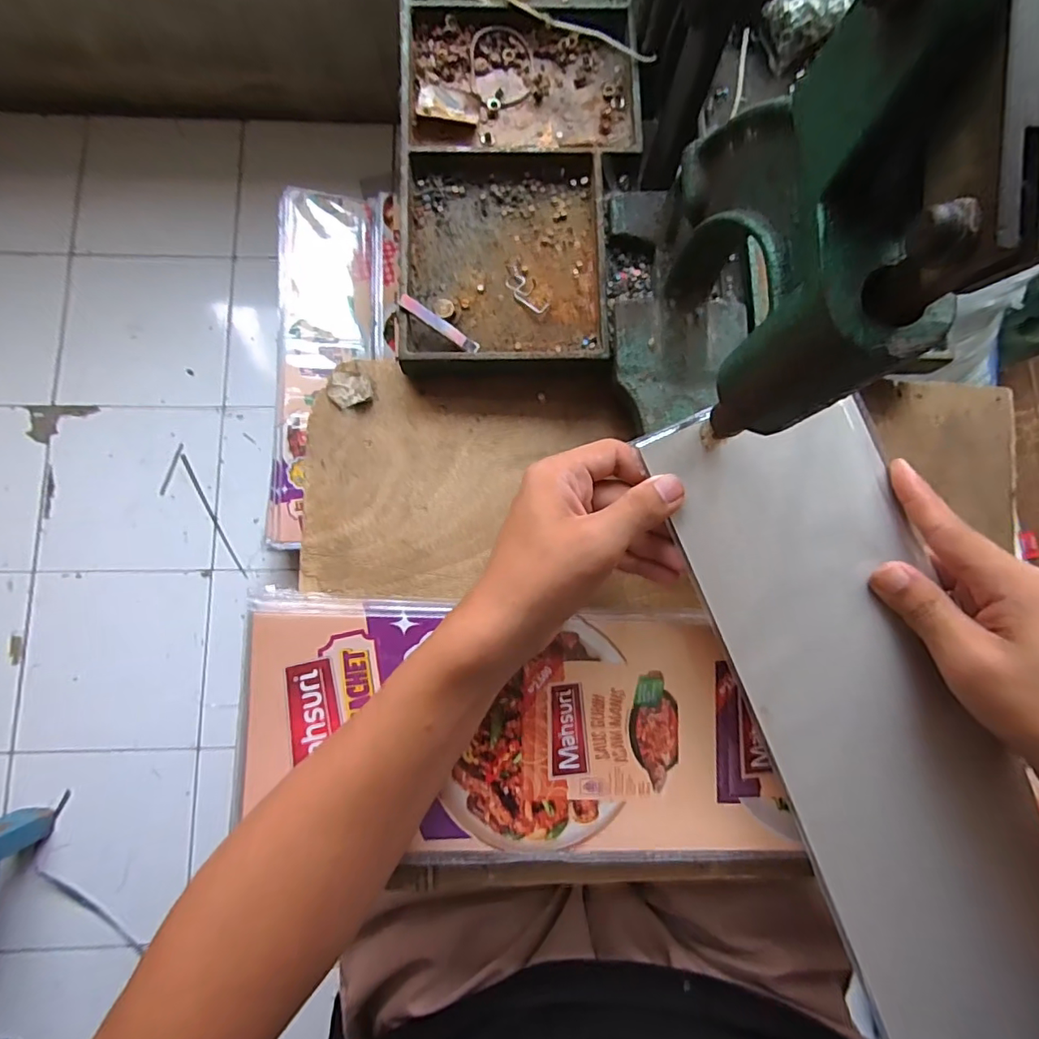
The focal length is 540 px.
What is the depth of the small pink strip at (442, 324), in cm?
34.0
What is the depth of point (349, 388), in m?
0.346
